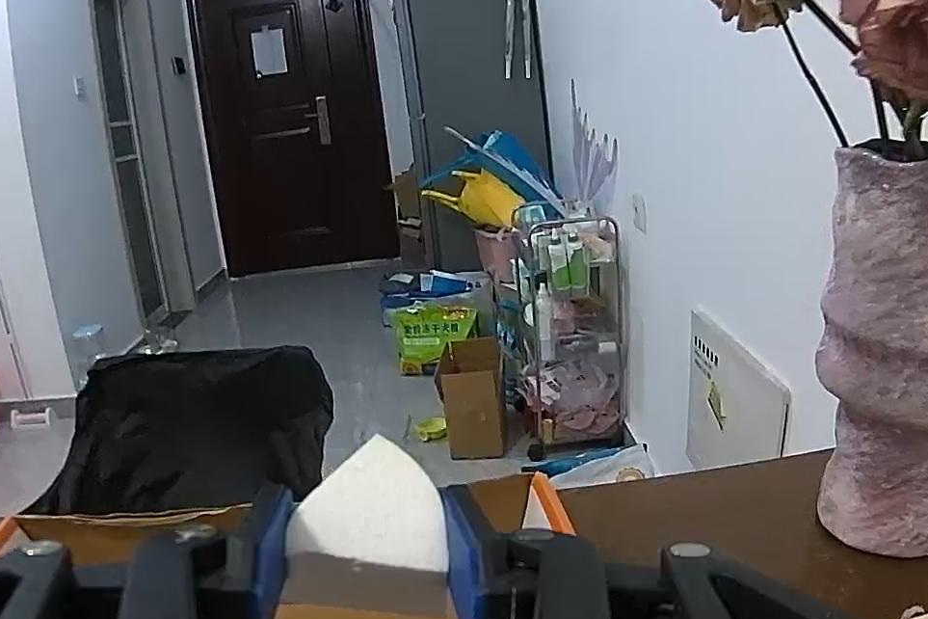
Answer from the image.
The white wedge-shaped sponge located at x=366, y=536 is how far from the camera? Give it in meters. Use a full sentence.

The white wedge-shaped sponge located at x=366, y=536 lies at roughly 0.123 meters from the camera.

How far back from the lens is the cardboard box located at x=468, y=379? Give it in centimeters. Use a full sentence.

From the viewpoint of this photo, the cardboard box located at x=468, y=379 is 207.1 centimeters away.

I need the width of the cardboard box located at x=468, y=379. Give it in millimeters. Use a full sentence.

The true width of the cardboard box located at x=468, y=379 is 181 millimeters.

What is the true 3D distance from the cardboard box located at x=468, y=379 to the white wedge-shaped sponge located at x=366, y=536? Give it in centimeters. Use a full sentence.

The distance of the cardboard box located at x=468, y=379 from the white wedge-shaped sponge located at x=366, y=536 is about 197.3 centimeters.

